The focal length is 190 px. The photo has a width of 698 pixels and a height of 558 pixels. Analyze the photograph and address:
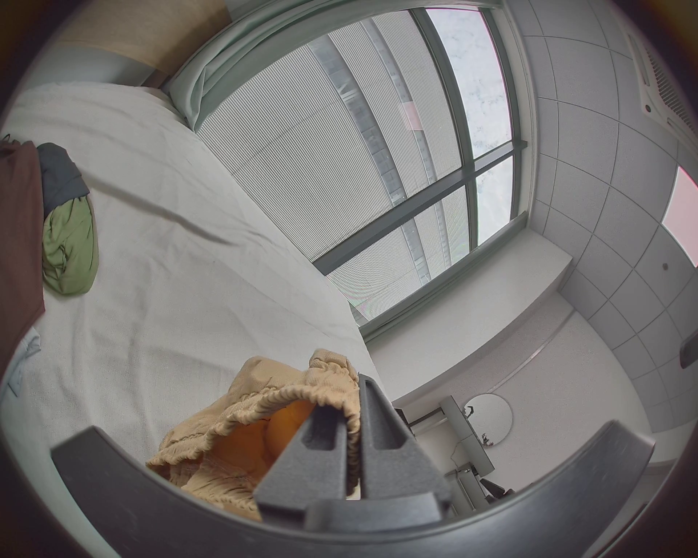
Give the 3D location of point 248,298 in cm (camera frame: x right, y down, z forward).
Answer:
(-27.4, 5.1, 47.9)

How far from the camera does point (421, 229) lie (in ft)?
5.337

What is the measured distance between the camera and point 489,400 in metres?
1.762

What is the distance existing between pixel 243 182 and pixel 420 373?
2.211 metres

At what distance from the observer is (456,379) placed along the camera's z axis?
6.779 ft

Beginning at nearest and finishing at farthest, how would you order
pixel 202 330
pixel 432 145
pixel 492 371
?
1. pixel 202 330
2. pixel 432 145
3. pixel 492 371

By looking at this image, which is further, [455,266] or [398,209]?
[455,266]

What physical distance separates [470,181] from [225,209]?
1.968m

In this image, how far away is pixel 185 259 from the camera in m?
0.332

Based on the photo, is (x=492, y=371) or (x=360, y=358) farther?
(x=492, y=371)

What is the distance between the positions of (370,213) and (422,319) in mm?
1330

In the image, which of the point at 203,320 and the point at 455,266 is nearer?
the point at 203,320

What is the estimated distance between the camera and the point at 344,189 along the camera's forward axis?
1.249 metres

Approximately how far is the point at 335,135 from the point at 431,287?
1.731 m

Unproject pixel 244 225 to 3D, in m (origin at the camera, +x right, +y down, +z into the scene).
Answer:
(-0.423, -0.221, 0.695)

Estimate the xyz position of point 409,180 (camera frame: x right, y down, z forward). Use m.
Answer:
(0.490, -0.804, 1.370)

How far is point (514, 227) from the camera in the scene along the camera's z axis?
1938 mm

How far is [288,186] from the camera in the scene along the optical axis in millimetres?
1099

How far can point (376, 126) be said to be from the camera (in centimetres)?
101.8

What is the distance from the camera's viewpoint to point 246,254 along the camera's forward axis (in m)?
0.596

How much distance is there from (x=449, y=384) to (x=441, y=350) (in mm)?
778

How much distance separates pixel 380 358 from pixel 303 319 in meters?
1.583

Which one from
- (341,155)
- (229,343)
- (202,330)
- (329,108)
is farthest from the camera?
(341,155)
